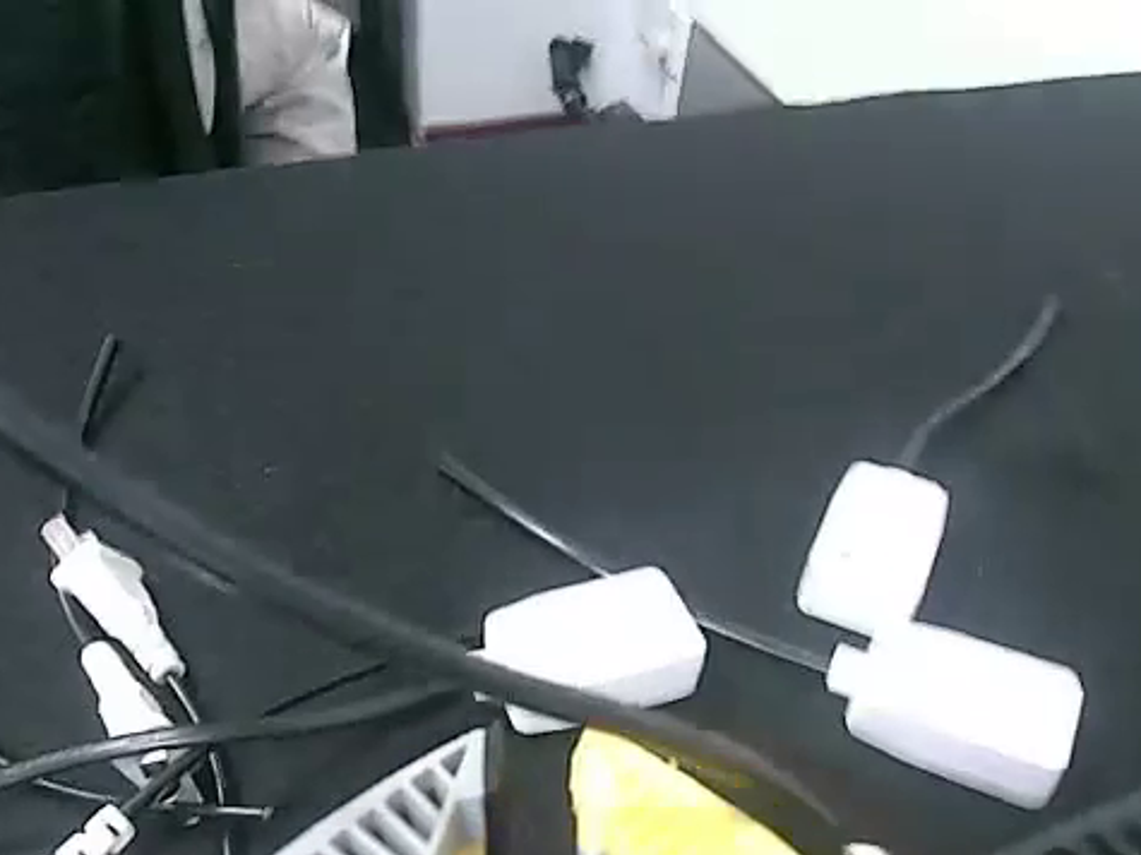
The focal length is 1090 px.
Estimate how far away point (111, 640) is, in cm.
27.6
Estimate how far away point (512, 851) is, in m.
0.25
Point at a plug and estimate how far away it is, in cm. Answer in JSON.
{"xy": [104, 577], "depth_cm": 27.6}
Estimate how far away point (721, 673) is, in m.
0.28
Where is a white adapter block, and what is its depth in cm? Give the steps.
Pixel: (882, 527)
Opposite edges: (817, 529), (931, 567)
Size in pixels = sqrt((931 - 817)^2 + (567 - 529)^2) = 120 px
Real size: about 3.1 cm
Depth = focal length * real size / size in pixels = 1090 * 3.1 / 120 = 28.2 cm
